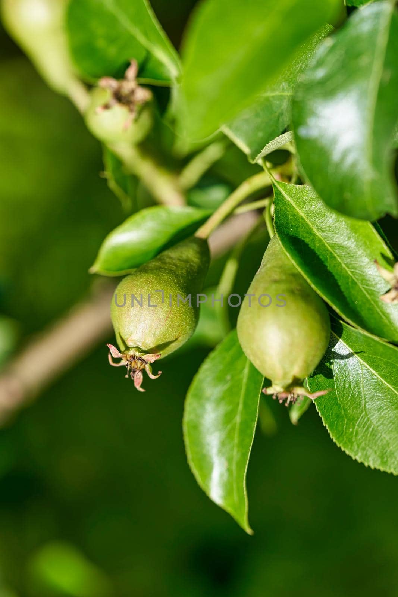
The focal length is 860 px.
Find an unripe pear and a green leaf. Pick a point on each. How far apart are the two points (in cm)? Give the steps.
Unripe pear: at (283, 324), depth ≈ 21.4 cm
Green leaf: at (222, 425), depth ≈ 25.6 cm
Offset in the image plane ≈ 3.5 cm
Depth offset = 25.6 - 21.4 = 4.2 cm
Total distance = sqrt(offset in the image plane^2 + depth offset^2) = sqrt(3.5^2 + 4.2^2) = 5.5 cm
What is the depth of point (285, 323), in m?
0.214
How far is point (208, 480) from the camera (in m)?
0.254
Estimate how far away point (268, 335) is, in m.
0.215
